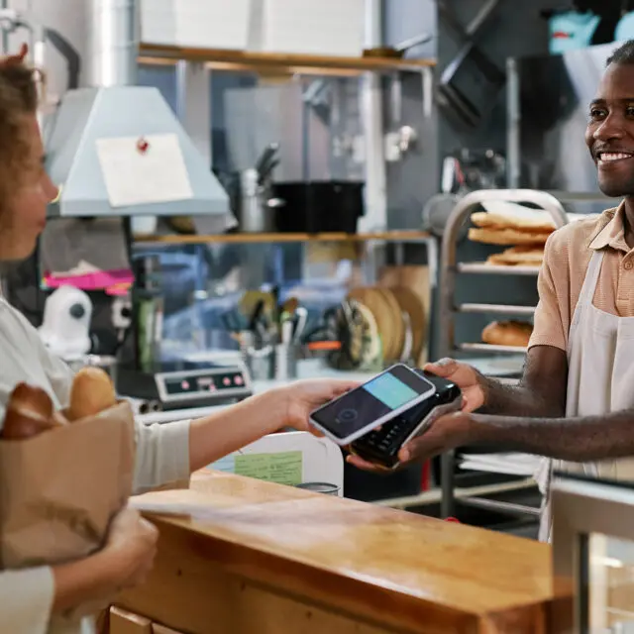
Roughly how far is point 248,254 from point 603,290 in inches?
104

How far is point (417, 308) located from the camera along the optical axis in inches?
187

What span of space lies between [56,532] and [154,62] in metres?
3.31

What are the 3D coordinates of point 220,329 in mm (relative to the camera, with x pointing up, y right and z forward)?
(-47, -364, 4504)

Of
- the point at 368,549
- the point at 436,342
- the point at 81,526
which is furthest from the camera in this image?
the point at 436,342

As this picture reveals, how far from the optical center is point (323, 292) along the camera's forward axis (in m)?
4.79

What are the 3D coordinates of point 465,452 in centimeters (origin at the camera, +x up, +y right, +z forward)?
(-48, 53, 425)

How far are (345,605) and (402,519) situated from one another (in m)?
0.28

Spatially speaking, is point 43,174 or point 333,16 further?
point 333,16

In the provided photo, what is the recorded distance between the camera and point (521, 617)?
4.00ft

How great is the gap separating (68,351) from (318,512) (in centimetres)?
220

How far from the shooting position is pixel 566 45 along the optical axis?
4.71 m

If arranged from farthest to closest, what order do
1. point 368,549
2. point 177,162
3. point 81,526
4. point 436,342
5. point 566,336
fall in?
1. point 436,342
2. point 177,162
3. point 566,336
4. point 368,549
5. point 81,526

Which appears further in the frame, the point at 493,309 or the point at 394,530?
the point at 493,309

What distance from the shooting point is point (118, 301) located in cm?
404

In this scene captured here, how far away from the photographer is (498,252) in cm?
481

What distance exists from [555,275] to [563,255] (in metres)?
0.04

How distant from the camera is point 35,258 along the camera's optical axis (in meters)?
3.98

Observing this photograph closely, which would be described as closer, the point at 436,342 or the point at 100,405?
the point at 100,405

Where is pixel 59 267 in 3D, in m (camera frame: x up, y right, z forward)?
(0.16, -0.85, 3.97)

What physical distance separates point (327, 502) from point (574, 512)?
0.58 m

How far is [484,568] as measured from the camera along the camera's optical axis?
1.35 meters

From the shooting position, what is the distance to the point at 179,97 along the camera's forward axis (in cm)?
445
